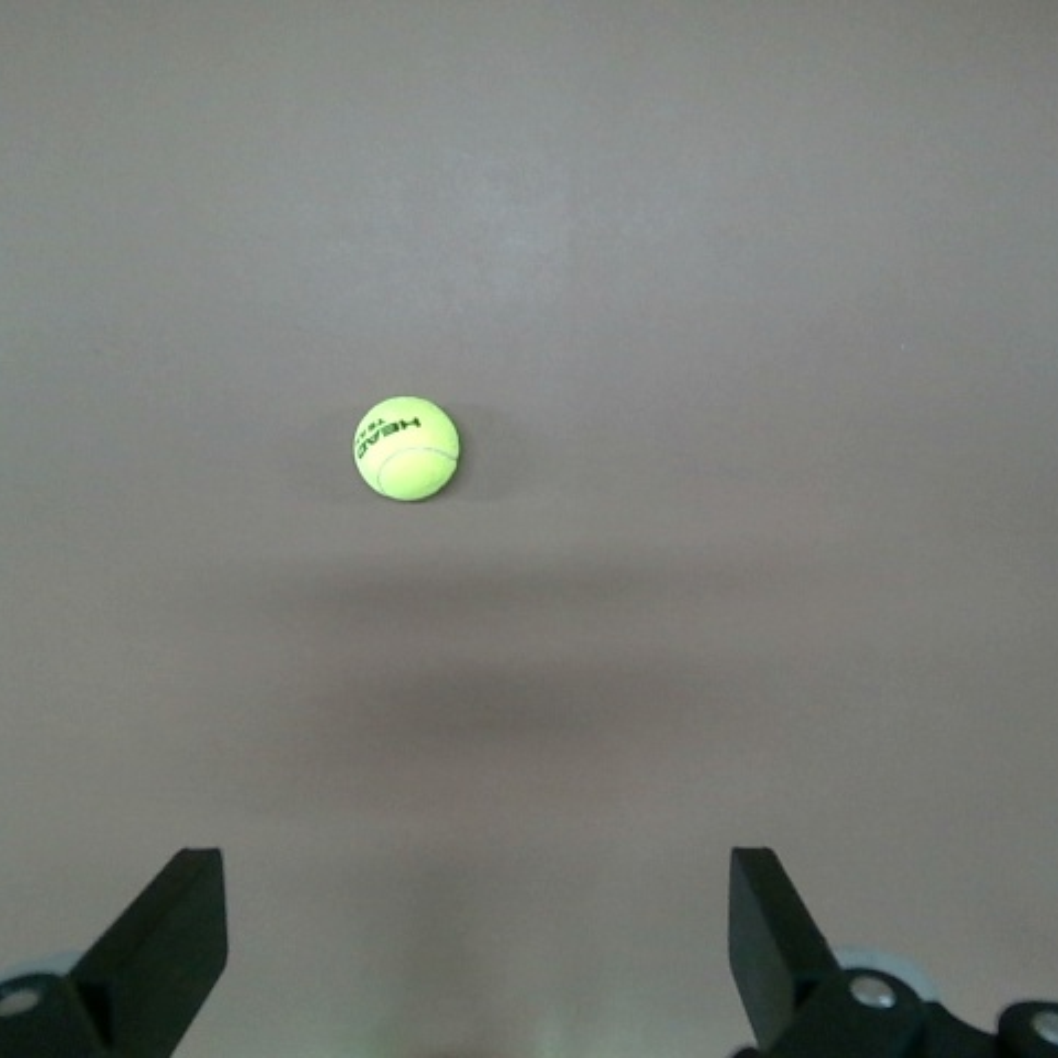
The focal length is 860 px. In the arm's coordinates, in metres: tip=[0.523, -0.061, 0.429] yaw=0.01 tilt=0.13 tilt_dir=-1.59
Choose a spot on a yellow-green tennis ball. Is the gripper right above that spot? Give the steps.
Yellow-green tennis ball: pixel (406, 439)
Where the gripper would land: (521, 490)
Offset right in the picture ≈ -0.068 m
Offset up in the picture ≈ 0.042 m
Picture right, in the arm's axes = (cos(yaw), sin(yaw)) = (cos(0.01), sin(0.01)) = (1.000, 0.010)
Picture up, in the arm's axes = (-sin(yaw), cos(yaw)) = (-0.010, 1.000)
Move = offset right × picture right + offset up × picture up = -0.068 × (1.000, 0.010) + 0.042 × (-0.010, 1.000) = (-0.068, 0.041) m
Goal = tip + move = (0.523, -0.061) + (-0.068, 0.041) = (0.455, -0.020) m
Length of the move = √((-0.068)² + 0.041²) = 0.079 m
Lined up (within 0.02 m)? 0.079 ≥ 0.02, so no
